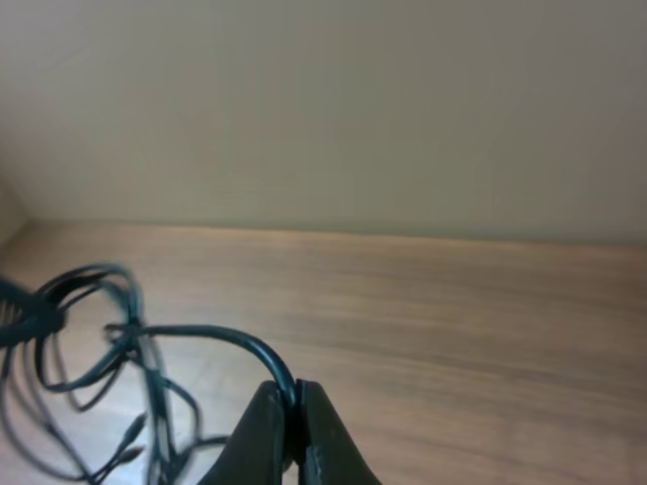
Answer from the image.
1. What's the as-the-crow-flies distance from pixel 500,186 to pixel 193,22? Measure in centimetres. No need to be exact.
Going straight from pixel 500,186 to pixel 193,22 covers 48 centimetres.
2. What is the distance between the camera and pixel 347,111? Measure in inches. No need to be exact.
The camera is separated from pixel 347,111 by 24 inches.
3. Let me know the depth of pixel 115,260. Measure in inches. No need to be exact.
Along the camera's viewing axis, pixel 115,260 is 32 inches out.
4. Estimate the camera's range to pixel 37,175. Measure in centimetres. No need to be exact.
The camera is separated from pixel 37,175 by 87 centimetres.
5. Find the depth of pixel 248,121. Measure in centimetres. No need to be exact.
The camera is separated from pixel 248,121 by 66 centimetres.
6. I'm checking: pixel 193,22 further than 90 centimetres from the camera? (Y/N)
N.
